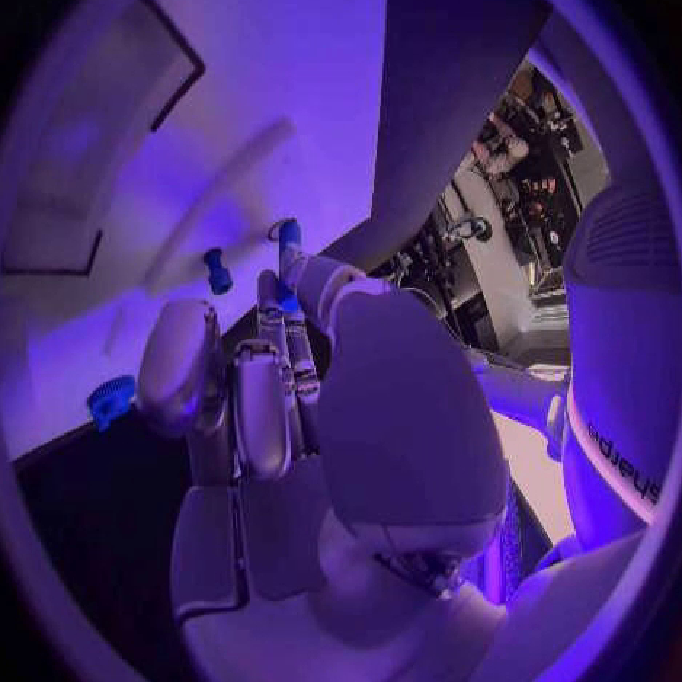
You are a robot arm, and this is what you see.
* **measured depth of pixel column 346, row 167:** 118 mm.
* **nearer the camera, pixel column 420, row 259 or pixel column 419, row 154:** Pixel column 419, row 154.
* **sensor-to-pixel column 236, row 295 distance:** 176 mm.
